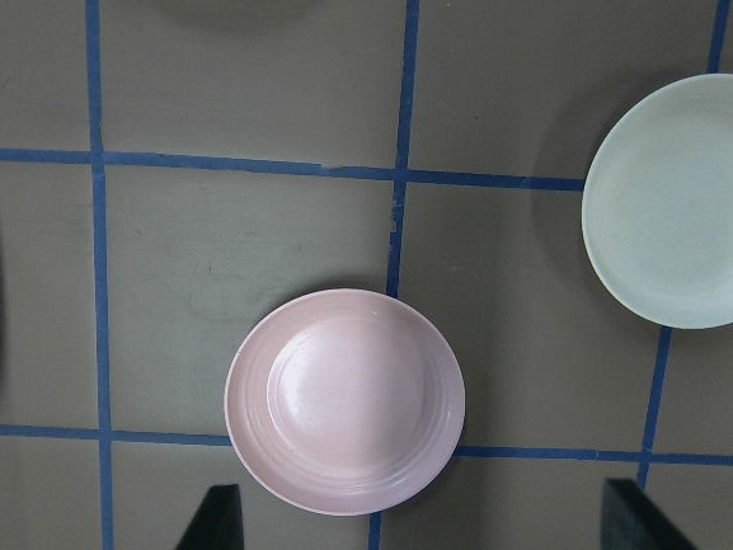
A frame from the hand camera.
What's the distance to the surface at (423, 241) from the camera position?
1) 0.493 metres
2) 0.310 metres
1)
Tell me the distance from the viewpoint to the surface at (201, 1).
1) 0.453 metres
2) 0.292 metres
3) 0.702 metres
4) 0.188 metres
1)
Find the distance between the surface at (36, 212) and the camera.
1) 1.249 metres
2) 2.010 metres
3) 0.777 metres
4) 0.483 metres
4)
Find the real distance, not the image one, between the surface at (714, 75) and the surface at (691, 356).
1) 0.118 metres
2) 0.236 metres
2)
